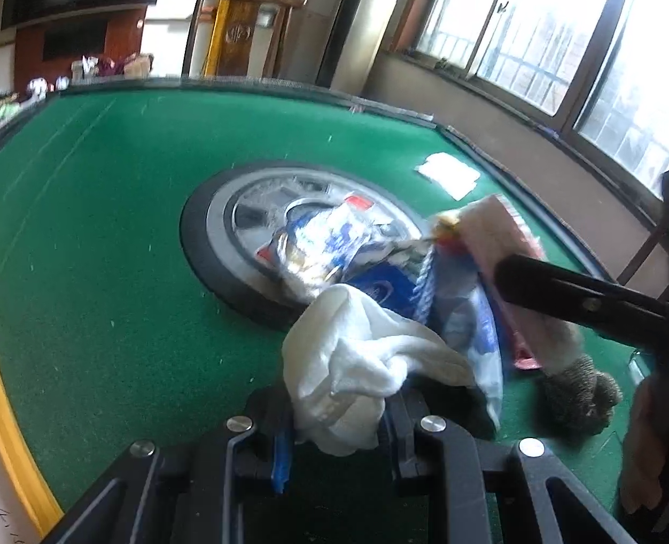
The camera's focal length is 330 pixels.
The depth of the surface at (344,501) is 12.5 centimeters.
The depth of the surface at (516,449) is 6.2 centimeters.
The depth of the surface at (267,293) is 20.3 centimeters.
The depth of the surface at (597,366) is 25.4 centimeters.
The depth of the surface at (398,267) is 18.1 centimeters.
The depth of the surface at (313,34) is 184.2 centimeters.
